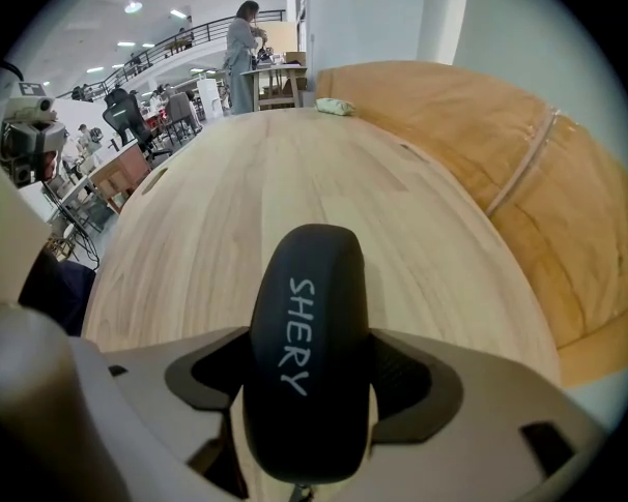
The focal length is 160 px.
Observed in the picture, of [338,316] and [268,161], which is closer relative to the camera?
[338,316]

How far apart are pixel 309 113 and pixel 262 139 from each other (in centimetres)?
38.2

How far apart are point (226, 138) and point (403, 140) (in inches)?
21.64

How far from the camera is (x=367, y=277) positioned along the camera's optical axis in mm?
146

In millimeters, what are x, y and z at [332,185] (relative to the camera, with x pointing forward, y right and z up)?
(227, 28, 100)

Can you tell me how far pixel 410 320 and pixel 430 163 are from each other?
39.7 centimetres

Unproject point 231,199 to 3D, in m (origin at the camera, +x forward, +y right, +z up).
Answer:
(0.208, -0.122, 0.078)

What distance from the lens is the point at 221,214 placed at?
0.190m

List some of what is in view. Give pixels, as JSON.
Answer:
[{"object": "glasses case", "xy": [309, 353]}]

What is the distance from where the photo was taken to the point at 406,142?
382mm

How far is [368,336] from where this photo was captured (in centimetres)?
10.4

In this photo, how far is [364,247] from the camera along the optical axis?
16.5 cm

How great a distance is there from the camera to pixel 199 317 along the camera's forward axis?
4.63 inches

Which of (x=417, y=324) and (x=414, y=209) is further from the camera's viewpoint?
(x=414, y=209)

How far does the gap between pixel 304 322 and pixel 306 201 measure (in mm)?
159

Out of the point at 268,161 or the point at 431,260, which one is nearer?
the point at 431,260

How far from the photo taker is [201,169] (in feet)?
0.882

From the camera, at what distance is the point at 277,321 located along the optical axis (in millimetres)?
93
